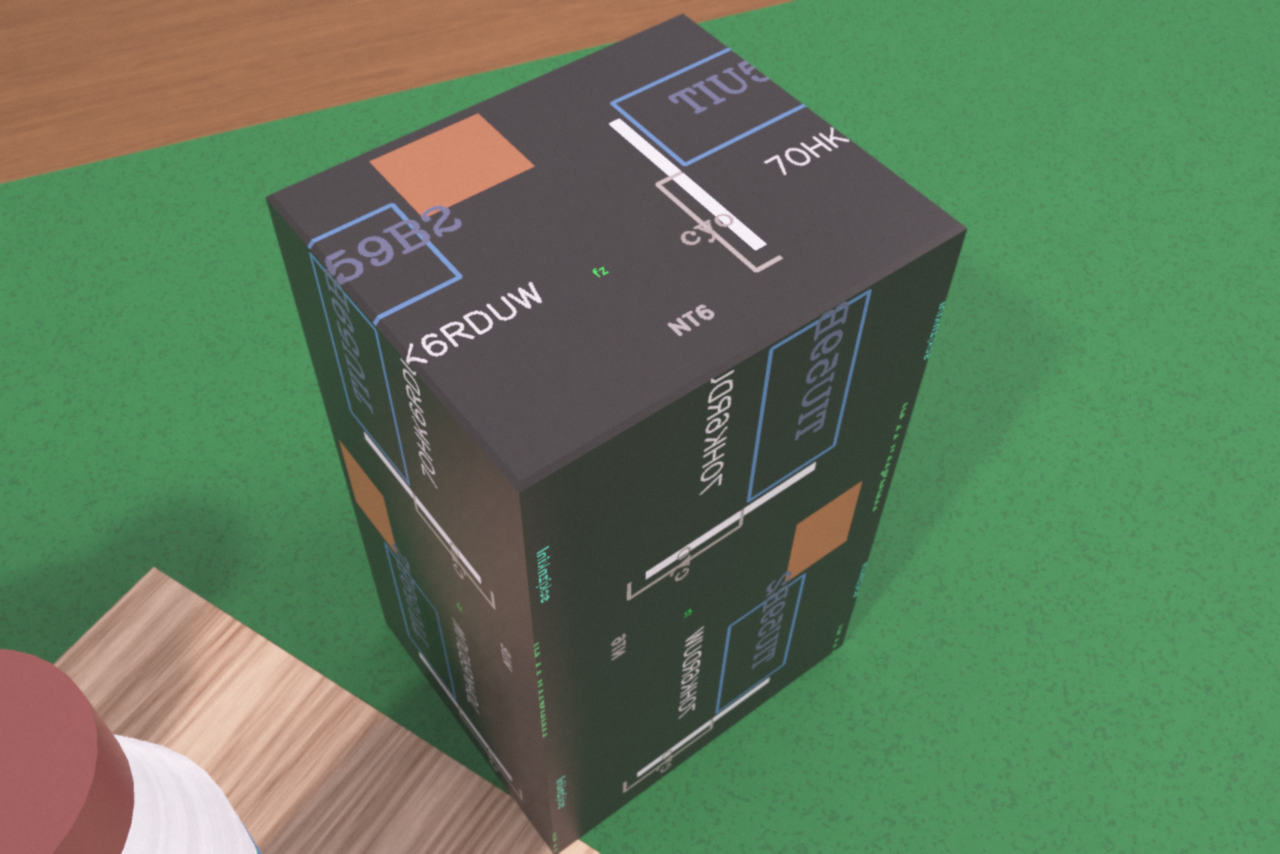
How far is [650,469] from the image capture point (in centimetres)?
16.7

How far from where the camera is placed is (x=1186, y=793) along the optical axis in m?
0.26

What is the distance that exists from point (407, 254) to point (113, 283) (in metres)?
0.20

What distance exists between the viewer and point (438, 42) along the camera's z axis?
195.3cm

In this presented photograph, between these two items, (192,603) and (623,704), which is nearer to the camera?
(623,704)

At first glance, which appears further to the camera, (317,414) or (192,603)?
(317,414)

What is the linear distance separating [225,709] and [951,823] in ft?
0.50

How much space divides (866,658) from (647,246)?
5.33 inches

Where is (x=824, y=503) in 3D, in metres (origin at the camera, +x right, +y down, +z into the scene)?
(0.031, 0.013, 0.214)

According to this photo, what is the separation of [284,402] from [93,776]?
196mm

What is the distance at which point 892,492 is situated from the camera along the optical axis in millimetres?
303

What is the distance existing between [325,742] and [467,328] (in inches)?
5.17

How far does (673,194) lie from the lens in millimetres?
181

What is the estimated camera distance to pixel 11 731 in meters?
0.13

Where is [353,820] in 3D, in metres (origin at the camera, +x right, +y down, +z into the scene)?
(-0.057, 0.078, 0.251)

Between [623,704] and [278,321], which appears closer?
[623,704]

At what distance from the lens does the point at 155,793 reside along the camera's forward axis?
0.15 m

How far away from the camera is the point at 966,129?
0.39 meters

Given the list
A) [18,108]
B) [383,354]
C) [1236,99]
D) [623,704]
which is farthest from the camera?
[18,108]

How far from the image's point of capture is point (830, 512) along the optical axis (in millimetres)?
219

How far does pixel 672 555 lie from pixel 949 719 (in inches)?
4.25

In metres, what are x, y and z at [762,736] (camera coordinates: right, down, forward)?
(0.026, 0.065, 0.264)

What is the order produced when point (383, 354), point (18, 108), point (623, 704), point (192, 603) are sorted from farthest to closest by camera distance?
point (18, 108)
point (192, 603)
point (623, 704)
point (383, 354)
